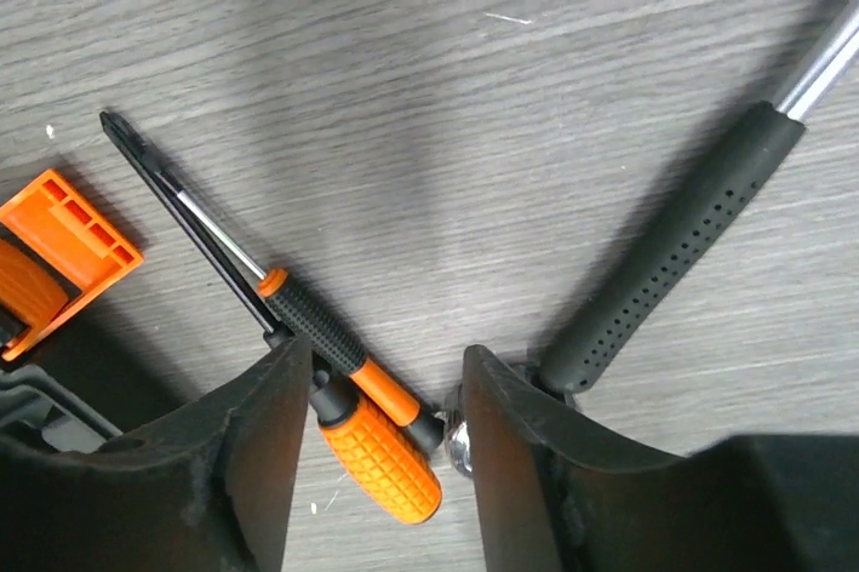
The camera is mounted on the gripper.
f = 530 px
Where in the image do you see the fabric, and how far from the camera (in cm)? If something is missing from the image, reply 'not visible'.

not visible

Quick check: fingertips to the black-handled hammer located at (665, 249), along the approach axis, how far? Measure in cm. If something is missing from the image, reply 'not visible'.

2.6 cm ahead.

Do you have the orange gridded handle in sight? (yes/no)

yes

